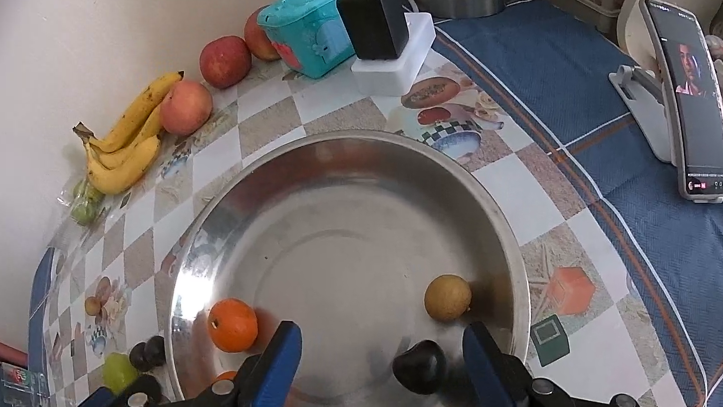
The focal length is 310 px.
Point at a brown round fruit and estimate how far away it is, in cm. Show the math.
Position in the image: (449, 295)
Endpoints: (447, 274), (447, 321)
Size in the image = 321 - 274 = 47 px
True size ≈ 2.4 cm
Depth = focal length × true size / size in the image = 310 × 2.4 / 47 = 15.8 cm
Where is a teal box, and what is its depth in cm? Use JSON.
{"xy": [305, 27], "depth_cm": 22.5}
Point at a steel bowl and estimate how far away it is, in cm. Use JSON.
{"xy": [332, 234], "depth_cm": 20.7}
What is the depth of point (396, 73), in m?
0.22
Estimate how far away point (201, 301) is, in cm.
20.1
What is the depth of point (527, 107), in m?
0.21
